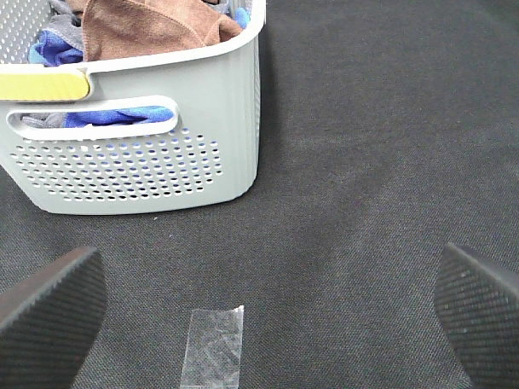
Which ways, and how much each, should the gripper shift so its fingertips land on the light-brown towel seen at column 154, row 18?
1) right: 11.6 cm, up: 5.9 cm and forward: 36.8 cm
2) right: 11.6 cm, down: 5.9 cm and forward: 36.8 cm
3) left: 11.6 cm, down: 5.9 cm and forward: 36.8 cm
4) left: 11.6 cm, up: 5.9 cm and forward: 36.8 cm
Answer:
4
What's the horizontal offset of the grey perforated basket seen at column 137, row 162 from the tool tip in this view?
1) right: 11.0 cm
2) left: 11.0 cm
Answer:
2
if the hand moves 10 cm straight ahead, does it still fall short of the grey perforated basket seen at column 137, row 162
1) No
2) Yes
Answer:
2
